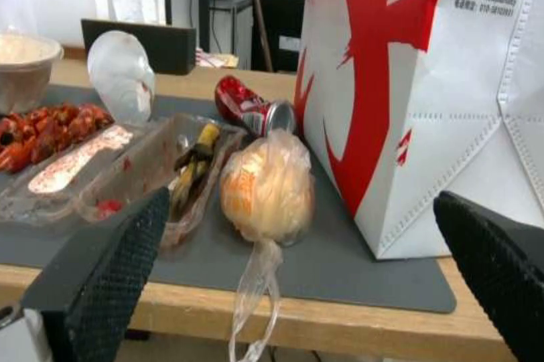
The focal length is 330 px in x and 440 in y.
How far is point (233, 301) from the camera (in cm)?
22.7
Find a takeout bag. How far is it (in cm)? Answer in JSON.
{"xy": [446, 76], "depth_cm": 22.3}
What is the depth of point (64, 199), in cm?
29.4
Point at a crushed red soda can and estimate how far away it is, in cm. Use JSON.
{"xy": [253, 109], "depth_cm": 44.1}
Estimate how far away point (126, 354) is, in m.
1.102
